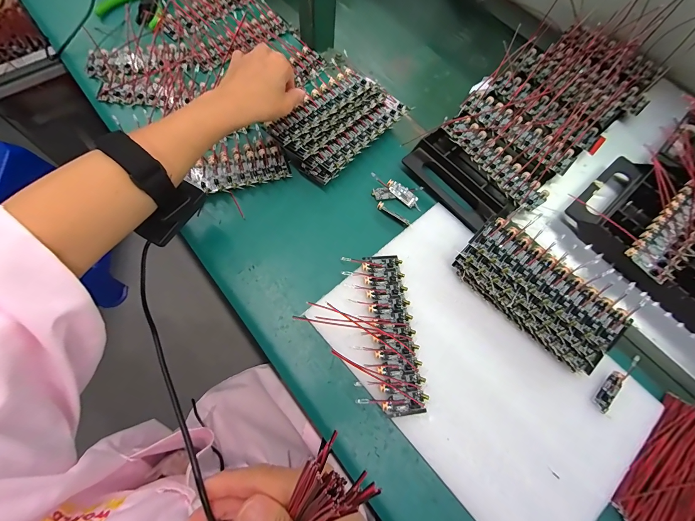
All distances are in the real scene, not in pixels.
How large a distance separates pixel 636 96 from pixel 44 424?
0.750 metres

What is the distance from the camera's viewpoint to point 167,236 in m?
0.299

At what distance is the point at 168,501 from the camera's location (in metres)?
0.198

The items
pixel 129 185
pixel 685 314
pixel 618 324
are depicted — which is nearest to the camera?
pixel 129 185

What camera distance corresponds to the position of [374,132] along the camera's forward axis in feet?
1.319

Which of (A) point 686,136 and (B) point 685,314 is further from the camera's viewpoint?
(A) point 686,136

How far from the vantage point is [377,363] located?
30.4cm

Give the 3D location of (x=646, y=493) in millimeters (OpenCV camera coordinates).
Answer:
(280, 218, 283)

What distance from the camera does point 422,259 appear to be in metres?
0.350

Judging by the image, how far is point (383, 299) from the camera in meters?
0.330

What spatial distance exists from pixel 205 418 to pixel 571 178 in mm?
581

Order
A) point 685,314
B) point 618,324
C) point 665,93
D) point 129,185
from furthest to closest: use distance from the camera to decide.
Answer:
point 665,93 → point 685,314 → point 618,324 → point 129,185

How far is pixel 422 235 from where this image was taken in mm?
365

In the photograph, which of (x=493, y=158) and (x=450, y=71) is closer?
(x=493, y=158)

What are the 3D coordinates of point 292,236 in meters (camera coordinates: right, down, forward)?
(-0.068, -0.029, 0.374)

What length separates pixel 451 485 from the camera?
0.277 m

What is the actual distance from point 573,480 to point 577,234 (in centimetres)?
26.3

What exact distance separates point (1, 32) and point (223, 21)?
78.1 cm

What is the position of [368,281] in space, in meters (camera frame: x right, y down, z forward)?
(0.023, 0.023, 0.334)

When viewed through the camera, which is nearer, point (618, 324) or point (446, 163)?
point (618, 324)

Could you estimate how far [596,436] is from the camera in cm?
29.9

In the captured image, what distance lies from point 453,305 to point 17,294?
1.143 ft

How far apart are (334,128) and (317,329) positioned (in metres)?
0.253
